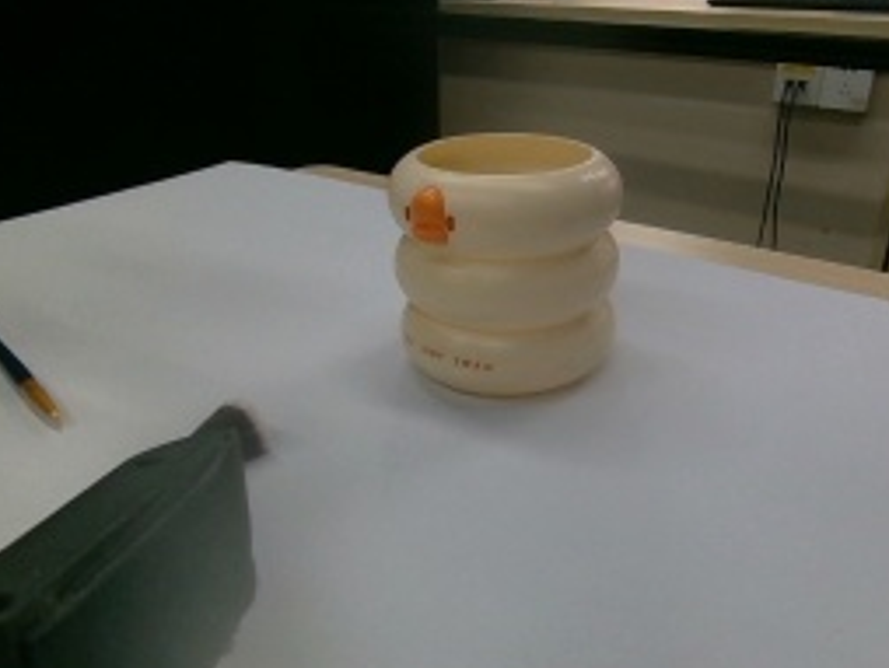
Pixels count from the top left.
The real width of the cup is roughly 9.7 cm.
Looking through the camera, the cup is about 29.6 cm away.
